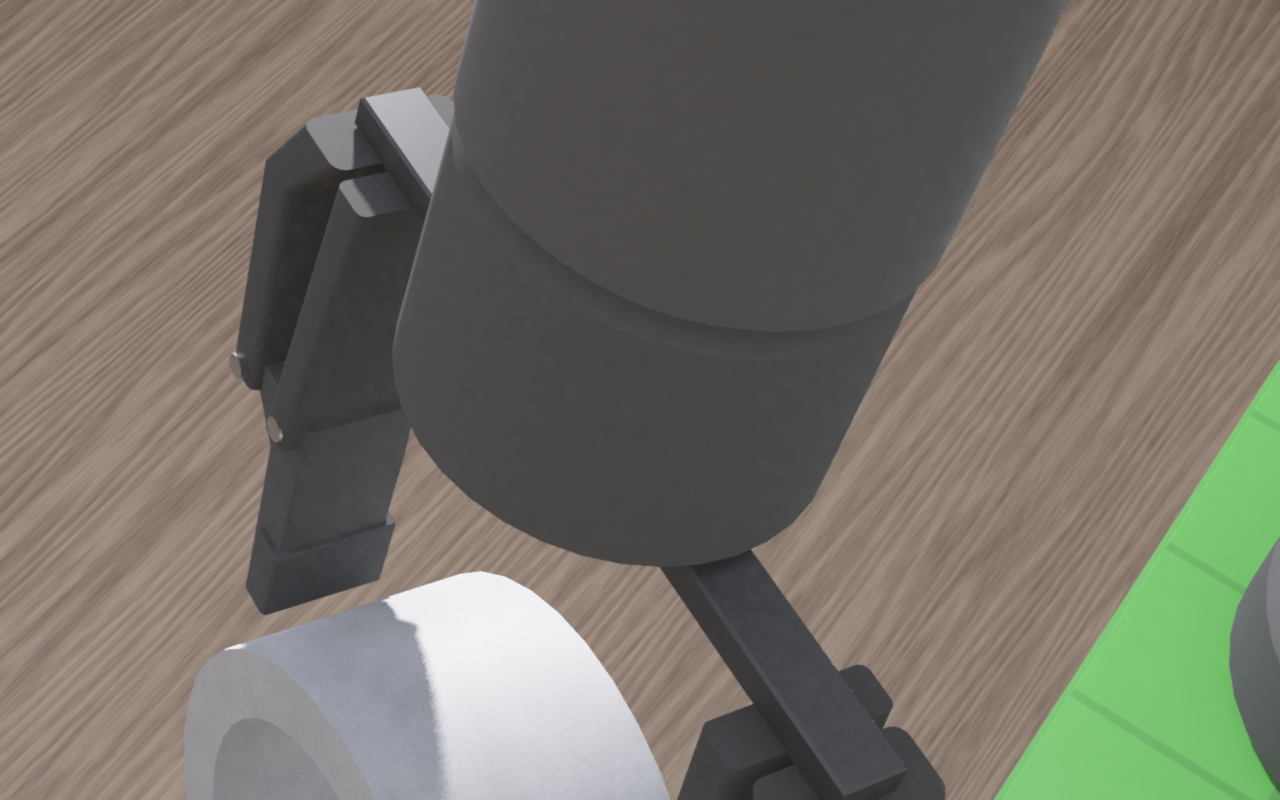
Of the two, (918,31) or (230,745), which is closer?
(918,31)

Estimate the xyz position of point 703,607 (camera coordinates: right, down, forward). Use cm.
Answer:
(0.8, 2.7, 30.7)

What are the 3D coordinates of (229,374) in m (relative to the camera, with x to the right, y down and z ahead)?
(-0.265, -0.016, 1.508)

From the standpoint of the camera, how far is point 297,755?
0.44 meters

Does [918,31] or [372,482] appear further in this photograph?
[372,482]

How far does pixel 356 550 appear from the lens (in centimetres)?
42.0

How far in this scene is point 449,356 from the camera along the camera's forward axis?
29.4cm

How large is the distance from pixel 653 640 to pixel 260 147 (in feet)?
1.53

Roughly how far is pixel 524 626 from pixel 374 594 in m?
1.04

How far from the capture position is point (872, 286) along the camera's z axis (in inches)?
10.67

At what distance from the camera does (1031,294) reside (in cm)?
164.9

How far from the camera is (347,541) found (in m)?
0.42

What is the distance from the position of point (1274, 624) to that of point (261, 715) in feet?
0.92

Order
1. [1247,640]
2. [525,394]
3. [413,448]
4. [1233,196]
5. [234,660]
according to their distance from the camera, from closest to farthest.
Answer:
[525,394] → [234,660] → [1247,640] → [413,448] → [1233,196]

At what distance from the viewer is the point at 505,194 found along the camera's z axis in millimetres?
271

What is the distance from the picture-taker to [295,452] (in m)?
0.39

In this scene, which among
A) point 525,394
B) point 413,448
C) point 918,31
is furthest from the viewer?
point 413,448

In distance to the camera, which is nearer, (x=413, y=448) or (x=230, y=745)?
(x=230, y=745)

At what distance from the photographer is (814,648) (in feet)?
1.00

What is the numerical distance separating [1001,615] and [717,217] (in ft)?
4.11

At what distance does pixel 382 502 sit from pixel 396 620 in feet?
0.08

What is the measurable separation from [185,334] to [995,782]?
1.939 feet

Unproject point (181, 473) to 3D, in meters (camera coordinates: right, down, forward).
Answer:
(-0.286, 0.046, 1.457)
